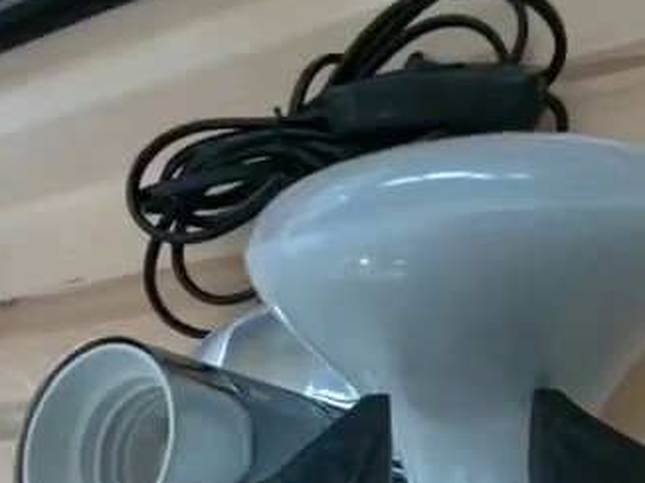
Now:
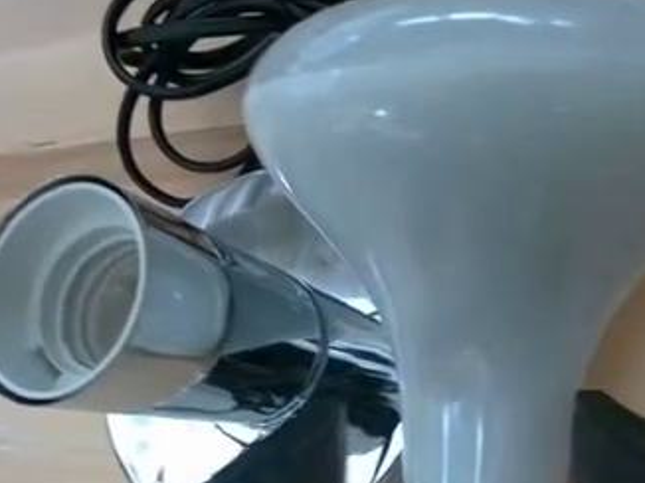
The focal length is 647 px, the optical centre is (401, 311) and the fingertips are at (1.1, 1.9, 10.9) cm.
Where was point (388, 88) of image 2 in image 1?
[372, 243]
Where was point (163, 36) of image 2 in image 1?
[179, 189]
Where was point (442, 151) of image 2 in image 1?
[422, 288]
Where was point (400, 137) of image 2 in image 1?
[385, 280]
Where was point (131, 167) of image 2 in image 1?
[156, 302]
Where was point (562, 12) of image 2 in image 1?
[522, 166]
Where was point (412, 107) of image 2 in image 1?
[393, 255]
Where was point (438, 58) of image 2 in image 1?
[415, 214]
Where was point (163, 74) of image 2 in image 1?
[182, 219]
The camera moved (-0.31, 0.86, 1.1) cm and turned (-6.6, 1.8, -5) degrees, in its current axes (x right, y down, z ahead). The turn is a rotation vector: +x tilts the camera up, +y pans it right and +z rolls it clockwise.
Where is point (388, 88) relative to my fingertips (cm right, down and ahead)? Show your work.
In image 1: (372, 243)
Lens distortion: small
With the camera's turn undone = (372, 243) rotated by (6.6, -1.8, 5) degrees = (360, 163)
Shift in y = 163 - 88 = 75 px
Pixels from centre = 163 - 311 = -148 px
Depth = (focal length * move down - pixels from centre * move ahead) / shift = (647 * 0.86 - (-148) * 1.1) / 75 = (556.42 - (-162.8)) / 75 = 719.22 / 75 = 9.6 cm
Right of the camera = (x - centre x) * depth / focal length = (388 - 401) * 9.6 / 647 = -0.2 cm
Down from the camera = (y - centre y) * depth / focal length = (88 - 311) * 9.6 / 647 = -3.3 cm
From the fingertips = (right, down, depth) - fingertips = (-0.2, -3.3, 9.6) - (1.1, 1.9, 10.9) = (-1.3, -5.2, -1.3) cm
Between the fingers? no
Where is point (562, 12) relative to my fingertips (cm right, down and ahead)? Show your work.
In image 1: (522, 166)
Lens distortion: small
With the camera's turn undone = (522, 166) rotated by (6.6, -1.8, 5) degrees = (520, 97)
Shift in y = 97 - 12 = 85 px
Pixels from centre = 97 - 311 = -214 px
Depth = (focal length * move down - pixels from centre * move ahead) / shift = (647 * 0.86 - (-214) * 1.1) / 85 = (556.42 - (-235.4)) / 85 = 791.82 / 85 = 9.3 cm
Right of the camera = (x - centre x) * depth / focal length = (562 - 401) * 9.3 / 647 = 2.3 cm
Down from the camera = (y - centre y) * depth / focal length = (12 - 311) * 9.3 / 647 = -4.3 cm
From the fingertips = (right, down, depth) - fingertips = (2.3, -4.3, 9.3) - (1.1, 1.9, 10.9) = (1.2, -6.2, -1.6) cm
Between the fingers? no
